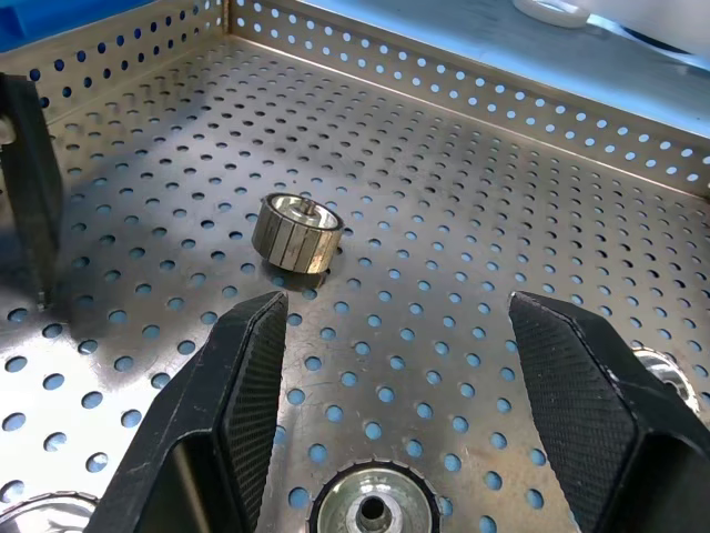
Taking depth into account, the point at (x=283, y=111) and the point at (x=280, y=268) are 5.3 inches apart.
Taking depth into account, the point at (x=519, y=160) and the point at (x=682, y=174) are 4.7 inches apart.
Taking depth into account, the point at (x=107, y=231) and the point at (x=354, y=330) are 4.6 inches apart.
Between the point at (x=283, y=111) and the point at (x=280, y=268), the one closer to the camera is the point at (x=280, y=268).
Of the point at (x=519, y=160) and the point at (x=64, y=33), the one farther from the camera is the point at (x=519, y=160).
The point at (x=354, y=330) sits 7.1 inches from the camera.
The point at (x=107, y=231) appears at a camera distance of 7.5 inches.
